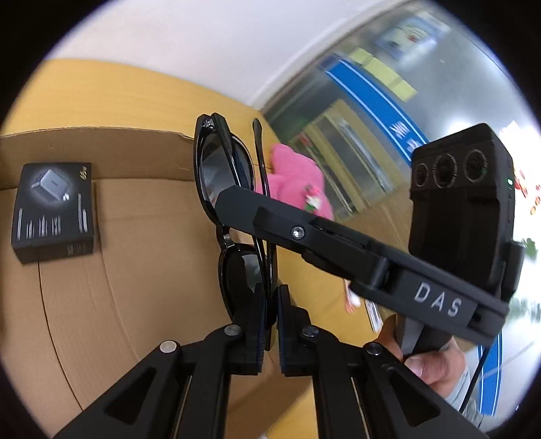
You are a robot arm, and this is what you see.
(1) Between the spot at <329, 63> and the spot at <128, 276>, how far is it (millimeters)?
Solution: Roughly 970 millimeters in a straight line.
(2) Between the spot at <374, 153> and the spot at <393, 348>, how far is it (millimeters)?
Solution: Roughly 703 millimeters in a straight line.
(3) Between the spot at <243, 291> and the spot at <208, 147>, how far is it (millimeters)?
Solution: Roughly 104 millimeters in a straight line.
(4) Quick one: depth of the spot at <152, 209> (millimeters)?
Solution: It's about 269 millimeters away.
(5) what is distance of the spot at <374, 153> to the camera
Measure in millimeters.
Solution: It's 636 millimeters away.
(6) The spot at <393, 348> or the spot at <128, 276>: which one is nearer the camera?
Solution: Going with the spot at <393, 348>.
